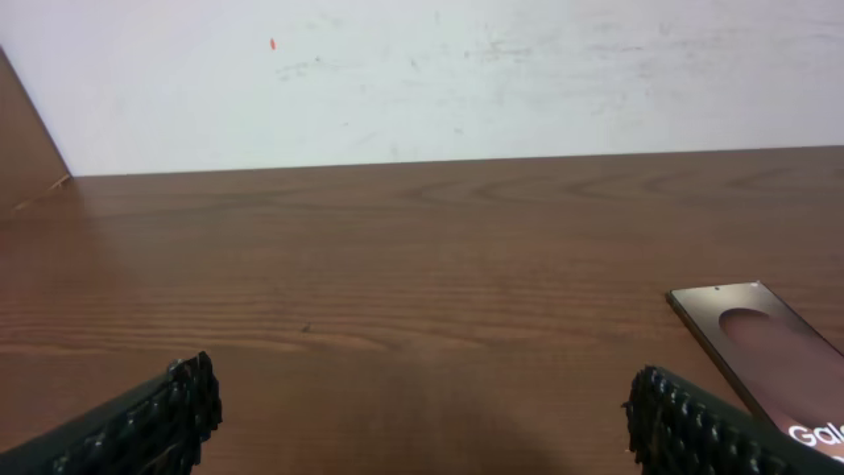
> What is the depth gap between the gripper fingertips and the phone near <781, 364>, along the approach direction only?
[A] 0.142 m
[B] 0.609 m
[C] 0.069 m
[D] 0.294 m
A
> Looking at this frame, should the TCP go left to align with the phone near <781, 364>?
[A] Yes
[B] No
B
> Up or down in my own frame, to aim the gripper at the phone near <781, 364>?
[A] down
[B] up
A
